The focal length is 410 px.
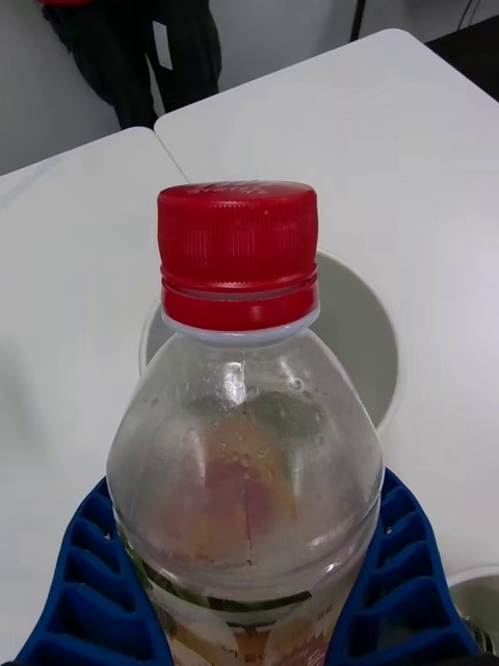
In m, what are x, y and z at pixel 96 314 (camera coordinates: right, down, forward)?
(-0.215, -0.031, 0.590)

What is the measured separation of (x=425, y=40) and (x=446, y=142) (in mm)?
1721

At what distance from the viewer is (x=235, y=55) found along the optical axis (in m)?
1.582

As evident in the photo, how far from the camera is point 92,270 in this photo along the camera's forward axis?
2.046 ft

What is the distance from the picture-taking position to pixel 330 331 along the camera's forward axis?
0.427m

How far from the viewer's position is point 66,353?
563 millimetres

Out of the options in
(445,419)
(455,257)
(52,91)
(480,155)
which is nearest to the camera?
(445,419)

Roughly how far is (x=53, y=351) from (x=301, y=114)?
603 mm

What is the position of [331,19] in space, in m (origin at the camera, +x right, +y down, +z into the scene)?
(0.351, -1.293, 1.646)

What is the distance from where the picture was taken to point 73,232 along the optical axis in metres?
0.654

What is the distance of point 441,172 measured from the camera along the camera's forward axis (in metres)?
0.684

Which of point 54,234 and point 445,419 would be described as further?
point 54,234

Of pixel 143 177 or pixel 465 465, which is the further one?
pixel 143 177

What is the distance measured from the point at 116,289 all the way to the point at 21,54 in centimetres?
103.4

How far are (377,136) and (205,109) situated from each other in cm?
32.6

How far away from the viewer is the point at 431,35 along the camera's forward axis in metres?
1.944

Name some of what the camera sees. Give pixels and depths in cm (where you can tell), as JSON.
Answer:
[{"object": "red cap", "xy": [238, 250]}, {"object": "gray bin", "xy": [358, 333], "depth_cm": 38.0}]

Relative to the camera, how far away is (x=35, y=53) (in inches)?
46.48
